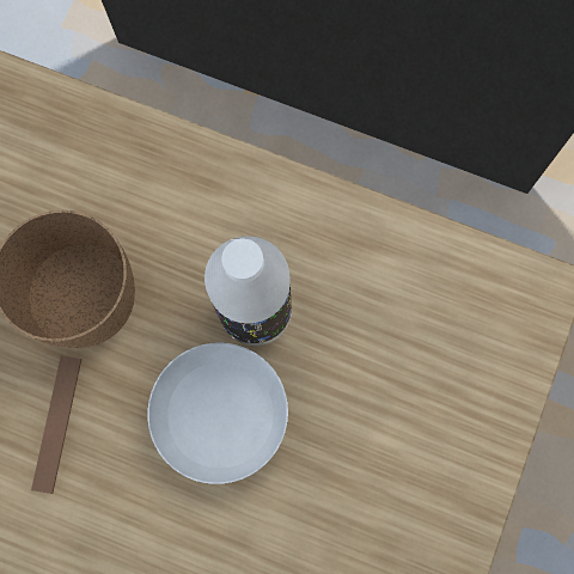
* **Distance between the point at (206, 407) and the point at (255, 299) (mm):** 168
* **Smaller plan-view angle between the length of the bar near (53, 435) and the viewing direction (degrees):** 13
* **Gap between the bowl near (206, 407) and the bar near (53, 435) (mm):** 79
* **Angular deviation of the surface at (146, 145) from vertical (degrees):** 90
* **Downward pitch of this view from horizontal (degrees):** 77
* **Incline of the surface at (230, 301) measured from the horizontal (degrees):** 62
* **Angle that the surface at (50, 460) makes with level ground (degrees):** 1
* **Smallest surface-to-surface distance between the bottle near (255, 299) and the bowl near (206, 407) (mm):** 7
